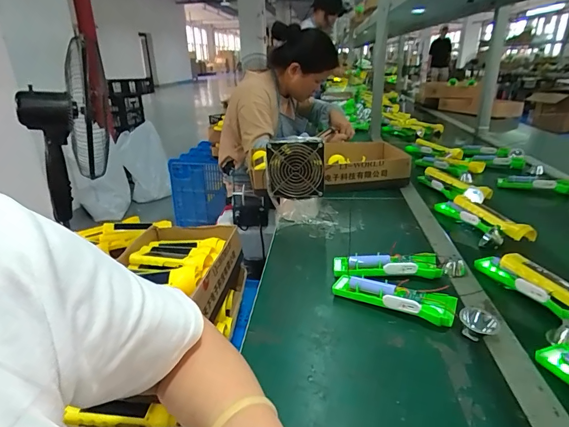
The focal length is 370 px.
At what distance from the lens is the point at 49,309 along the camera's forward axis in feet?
0.680

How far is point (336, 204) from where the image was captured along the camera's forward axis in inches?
34.84

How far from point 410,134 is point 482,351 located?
4.317 ft

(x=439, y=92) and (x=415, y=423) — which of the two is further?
(x=439, y=92)

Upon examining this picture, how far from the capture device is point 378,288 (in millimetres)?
519

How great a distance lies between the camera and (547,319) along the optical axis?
530mm

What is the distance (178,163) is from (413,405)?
1.835 metres

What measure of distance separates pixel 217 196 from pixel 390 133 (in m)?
0.948

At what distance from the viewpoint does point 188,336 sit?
12.19 inches

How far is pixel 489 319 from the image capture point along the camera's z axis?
46.0cm

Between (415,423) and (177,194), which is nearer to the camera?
(415,423)

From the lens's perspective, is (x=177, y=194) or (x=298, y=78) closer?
(x=298, y=78)

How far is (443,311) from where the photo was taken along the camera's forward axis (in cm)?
48.4

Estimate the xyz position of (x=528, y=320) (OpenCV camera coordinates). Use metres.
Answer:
(0.363, 0.158, 0.554)

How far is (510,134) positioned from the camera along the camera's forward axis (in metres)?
1.799

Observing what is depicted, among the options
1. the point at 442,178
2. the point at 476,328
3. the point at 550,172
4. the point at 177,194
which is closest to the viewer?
the point at 476,328

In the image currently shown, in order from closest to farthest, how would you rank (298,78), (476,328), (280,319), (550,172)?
1. (476,328)
2. (280,319)
3. (550,172)
4. (298,78)

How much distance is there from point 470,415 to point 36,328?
380 millimetres

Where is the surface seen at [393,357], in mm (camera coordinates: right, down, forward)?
(129, 170, 439)

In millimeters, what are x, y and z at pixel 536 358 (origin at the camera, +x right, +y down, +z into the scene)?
(290, 166, 427)

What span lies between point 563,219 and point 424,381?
753mm

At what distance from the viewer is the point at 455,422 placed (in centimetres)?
35.9

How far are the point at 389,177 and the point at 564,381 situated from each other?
2.046 ft
